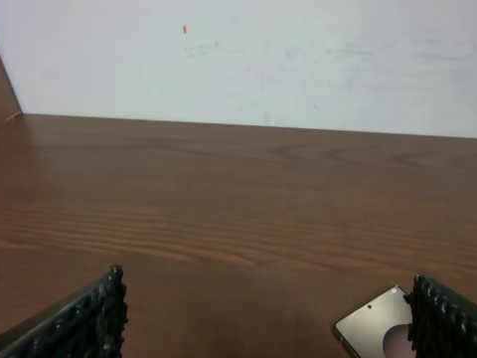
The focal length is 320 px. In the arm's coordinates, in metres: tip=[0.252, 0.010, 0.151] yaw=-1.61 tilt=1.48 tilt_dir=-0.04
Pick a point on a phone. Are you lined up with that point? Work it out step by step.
Phone: at (372, 326)
Where the gripper would land if lowered vertically: below the picture
Offset right in the picture ≈ 0.083 m
Offset up in the picture ≈ 0.096 m
Picture right, in the arm's axes = (cos(yaw), sin(yaw)) = (cos(-1.61), sin(-1.61)) = (-0.039, -0.999)
Picture up, in the arm's axes = (-sin(yaw), cos(yaw)) = (0.999, -0.039)
Move = offset right * picture right + offset up * picture up = 0.083 * (-0.039, -0.999) + 0.096 * (0.999, -0.039) = (0.093, -0.087) m
Goal = tip + move = (0.252, 0.010) + (0.093, -0.087) = (0.345, -0.077) m
Length of the move = sqrt(0.093^2 + (-0.087)^2) = 0.127 m
Lined up (within 0.02 m)? 0.127 >= 0.02, so no
